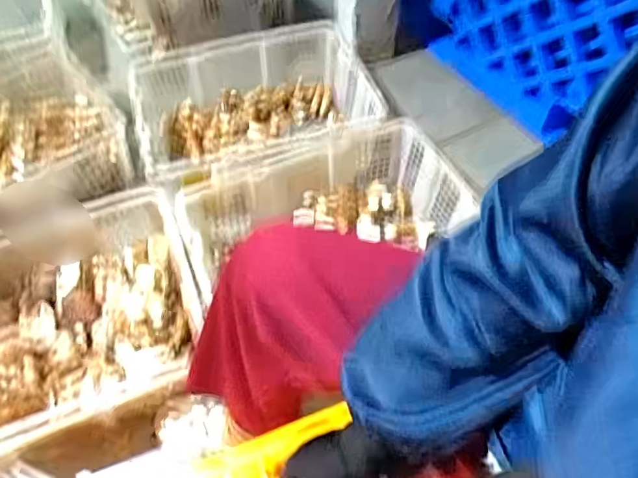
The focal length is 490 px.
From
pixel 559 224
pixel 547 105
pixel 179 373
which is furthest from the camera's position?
pixel 547 105

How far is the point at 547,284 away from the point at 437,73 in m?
1.10

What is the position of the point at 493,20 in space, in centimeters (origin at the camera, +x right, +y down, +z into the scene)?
(37.9, -47.5, 107.3)

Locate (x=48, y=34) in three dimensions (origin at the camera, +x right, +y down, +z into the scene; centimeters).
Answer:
(-61.2, -46.4, 111.8)

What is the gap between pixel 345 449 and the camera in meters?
0.40

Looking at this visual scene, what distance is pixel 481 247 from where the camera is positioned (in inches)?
13.96

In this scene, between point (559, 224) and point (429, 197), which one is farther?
point (429, 197)

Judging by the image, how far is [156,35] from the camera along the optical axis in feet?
3.76

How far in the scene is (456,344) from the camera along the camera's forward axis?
1.221 ft

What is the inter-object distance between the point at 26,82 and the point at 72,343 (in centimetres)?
70.9

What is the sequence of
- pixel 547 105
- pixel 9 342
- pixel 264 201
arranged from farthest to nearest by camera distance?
pixel 547 105 > pixel 264 201 > pixel 9 342

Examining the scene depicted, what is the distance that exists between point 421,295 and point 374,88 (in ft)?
2.44

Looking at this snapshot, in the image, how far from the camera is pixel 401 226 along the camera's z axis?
97.9cm

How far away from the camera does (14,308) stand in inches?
32.20

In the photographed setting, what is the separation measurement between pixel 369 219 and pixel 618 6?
0.56m

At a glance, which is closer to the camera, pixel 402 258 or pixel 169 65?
pixel 402 258

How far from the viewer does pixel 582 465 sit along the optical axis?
0.25 m

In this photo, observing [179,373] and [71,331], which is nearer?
[179,373]

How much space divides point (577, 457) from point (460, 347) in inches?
4.83

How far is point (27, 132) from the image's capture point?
1.01 metres

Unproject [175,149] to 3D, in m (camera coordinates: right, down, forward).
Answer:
(-0.333, -0.209, 1.149)

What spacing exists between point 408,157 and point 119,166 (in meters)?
0.59

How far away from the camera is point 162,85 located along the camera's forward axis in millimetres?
1134
